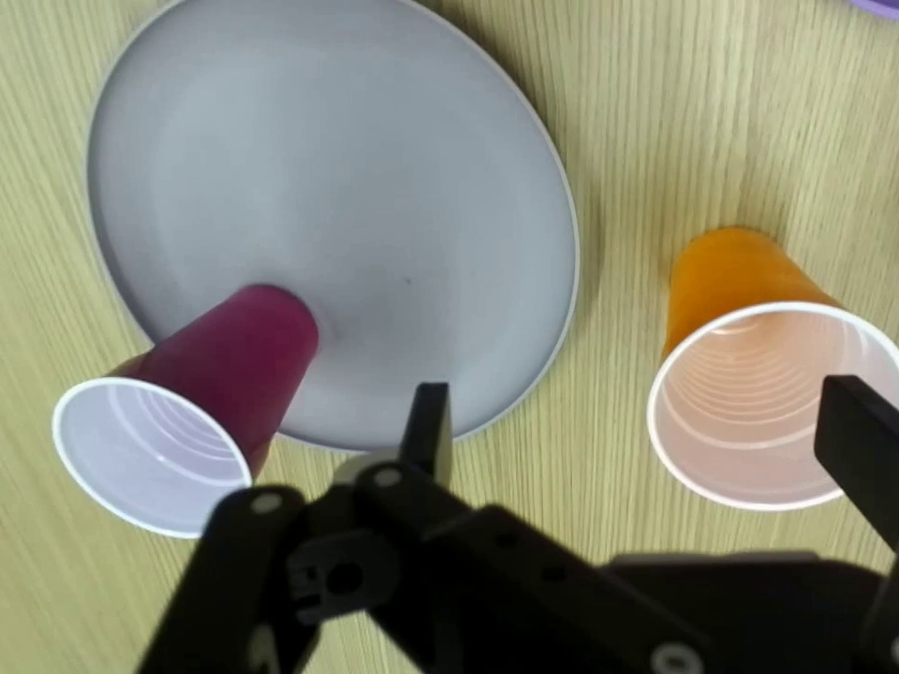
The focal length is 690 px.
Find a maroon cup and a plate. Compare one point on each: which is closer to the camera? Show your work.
Maroon cup: pixel (229, 375), depth: about 31.2 cm
Plate: pixel (349, 168), depth: about 35.1 cm
Comparison: 31.2 < 35.1
Closer to the camera: maroon cup
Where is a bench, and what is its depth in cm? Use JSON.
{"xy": [641, 104], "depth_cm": 31.9}
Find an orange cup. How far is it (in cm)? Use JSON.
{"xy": [762, 392], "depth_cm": 31.2}
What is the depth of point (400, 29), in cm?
31.3
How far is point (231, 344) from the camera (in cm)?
32.9
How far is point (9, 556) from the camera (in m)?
0.555
